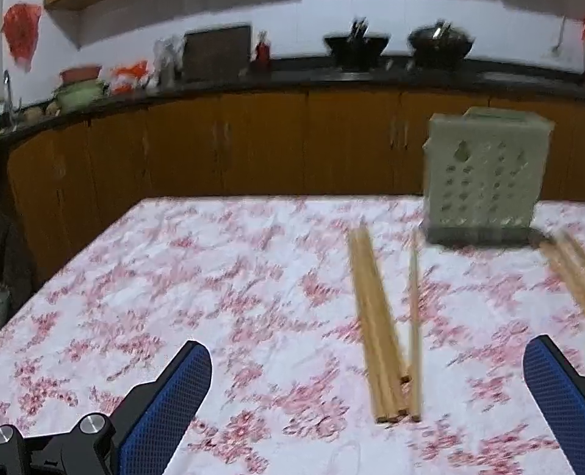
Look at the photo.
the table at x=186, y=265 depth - 39.8 cm
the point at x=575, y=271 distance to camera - 31.0 cm
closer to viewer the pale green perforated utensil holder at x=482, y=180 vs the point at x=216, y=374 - the point at x=216, y=374
